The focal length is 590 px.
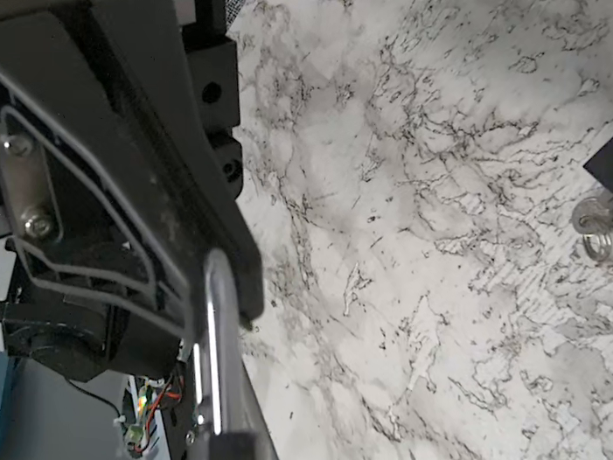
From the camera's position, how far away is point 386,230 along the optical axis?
0.359 m

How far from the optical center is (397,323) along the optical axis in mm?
333

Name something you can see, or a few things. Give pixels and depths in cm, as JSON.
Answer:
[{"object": "key", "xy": [598, 224], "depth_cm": 26.1}]

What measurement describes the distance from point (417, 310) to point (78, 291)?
22.0 centimetres

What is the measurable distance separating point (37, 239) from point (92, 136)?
0.048m

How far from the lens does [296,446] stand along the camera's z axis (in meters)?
0.360

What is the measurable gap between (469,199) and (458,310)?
0.056m

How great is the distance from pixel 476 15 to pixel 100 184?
1.008ft

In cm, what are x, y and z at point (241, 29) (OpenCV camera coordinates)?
(-7.0, -19.7, 59.5)

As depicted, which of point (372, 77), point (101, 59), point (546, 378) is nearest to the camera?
point (101, 59)

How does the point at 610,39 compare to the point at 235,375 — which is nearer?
the point at 235,375

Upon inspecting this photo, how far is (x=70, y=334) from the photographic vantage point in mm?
385

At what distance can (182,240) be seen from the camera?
10.1 cm

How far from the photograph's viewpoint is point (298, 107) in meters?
0.473

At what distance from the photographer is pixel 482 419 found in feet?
0.924

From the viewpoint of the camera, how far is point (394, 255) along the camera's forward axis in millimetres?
349

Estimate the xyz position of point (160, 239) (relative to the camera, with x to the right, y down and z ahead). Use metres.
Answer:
(-0.026, 0.001, 0.101)

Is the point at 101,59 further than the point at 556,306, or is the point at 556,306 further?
the point at 556,306
